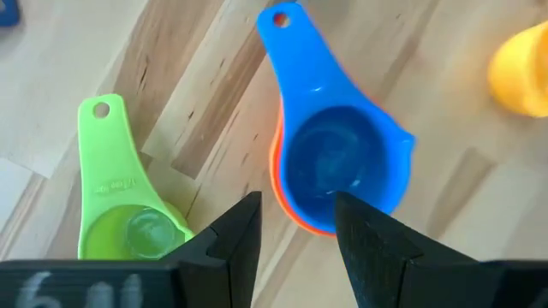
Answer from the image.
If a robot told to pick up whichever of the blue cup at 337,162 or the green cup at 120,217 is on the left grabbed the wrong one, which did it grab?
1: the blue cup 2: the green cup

1

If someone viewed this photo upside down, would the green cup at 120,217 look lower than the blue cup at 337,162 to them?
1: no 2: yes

1

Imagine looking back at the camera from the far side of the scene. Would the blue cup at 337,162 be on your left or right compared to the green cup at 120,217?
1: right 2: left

2

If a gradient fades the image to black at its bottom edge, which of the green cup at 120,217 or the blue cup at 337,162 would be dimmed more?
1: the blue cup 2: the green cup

2

